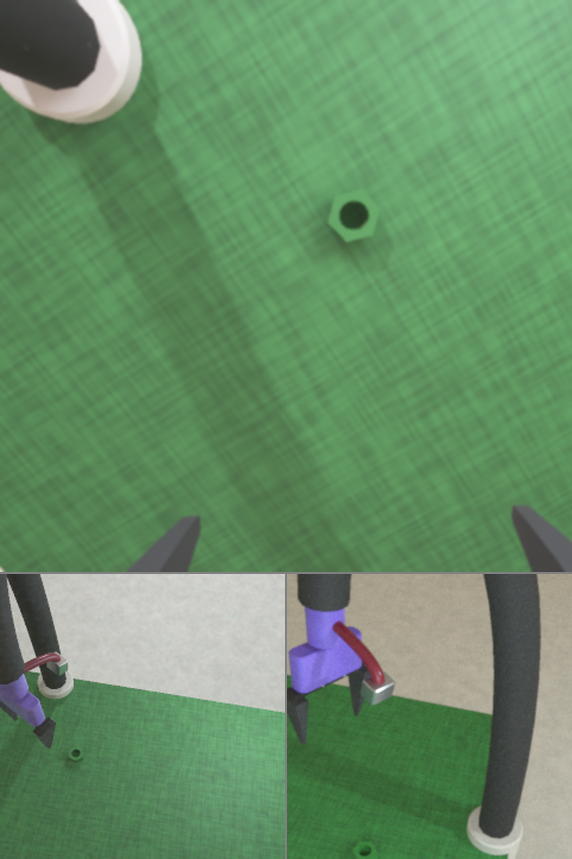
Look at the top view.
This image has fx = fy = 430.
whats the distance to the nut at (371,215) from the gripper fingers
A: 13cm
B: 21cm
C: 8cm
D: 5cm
B: 21cm
